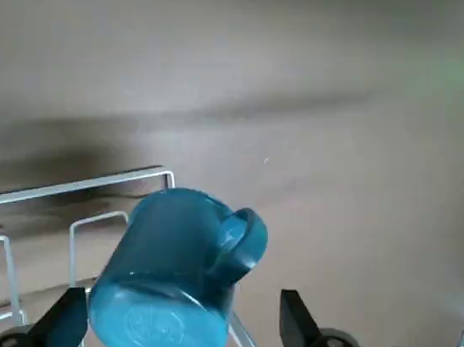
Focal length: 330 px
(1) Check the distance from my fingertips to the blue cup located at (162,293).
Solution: Around 2.5 cm to the blue cup located at (162,293).
